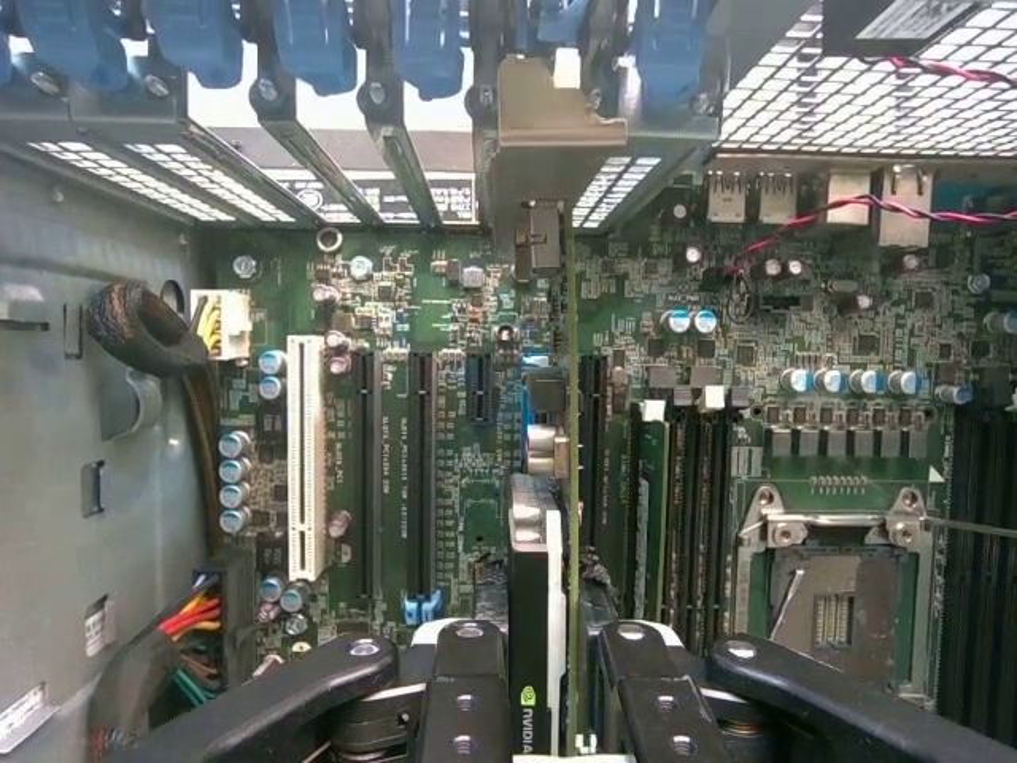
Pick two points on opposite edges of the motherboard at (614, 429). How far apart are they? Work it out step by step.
True span ≈ 27.5 cm
Endpoints: (220, 400), (951, 454)
Span in pixels = √((951 - 220)² + (454 - 400)²) = 733 px
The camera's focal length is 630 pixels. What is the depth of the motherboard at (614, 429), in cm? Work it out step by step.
Depth = focal length × true span / span in pixels = 630 × 27.5 / 733 = 23.6 cm
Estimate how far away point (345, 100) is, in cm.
11.8
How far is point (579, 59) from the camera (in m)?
0.115
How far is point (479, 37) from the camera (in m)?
0.113
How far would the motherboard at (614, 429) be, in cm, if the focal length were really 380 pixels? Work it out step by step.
Depth = focal length × true span / span in pixels = 380 × 27.5 / 733 = 14.3 cm
